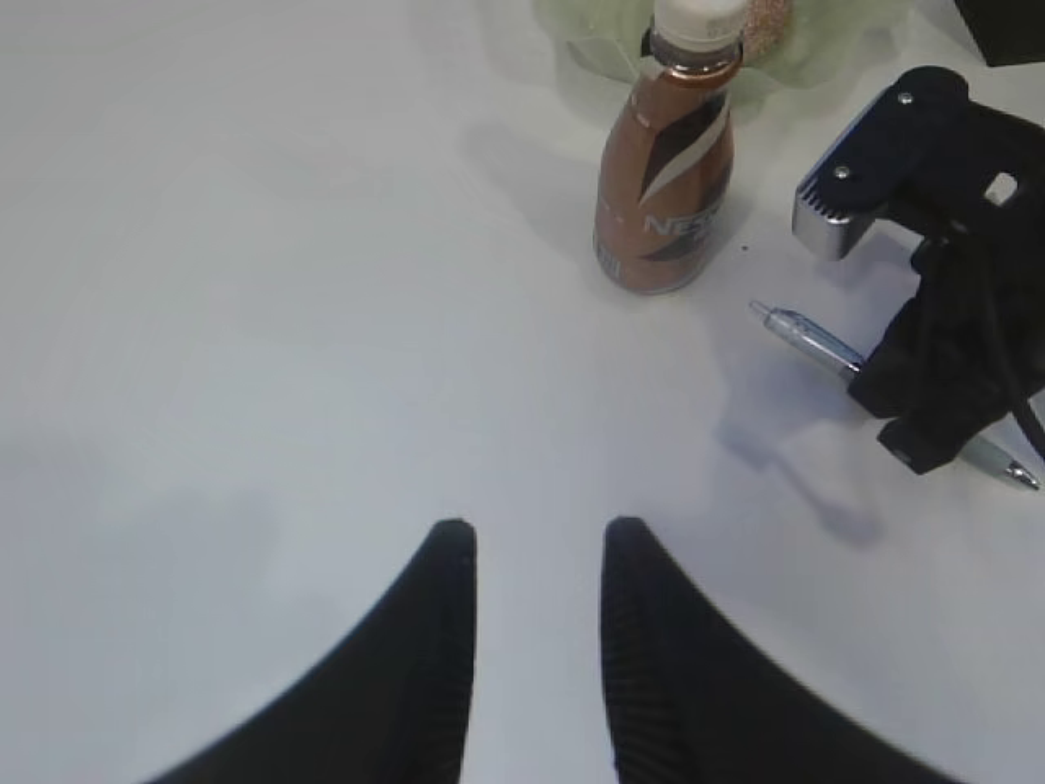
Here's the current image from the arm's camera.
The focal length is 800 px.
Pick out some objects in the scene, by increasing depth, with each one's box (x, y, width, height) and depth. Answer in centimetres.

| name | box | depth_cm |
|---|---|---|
| brown plastic bottle | [594, 0, 154, 294] | 32.9 |
| silver pen | [751, 301, 291, 191] | 39.9 |

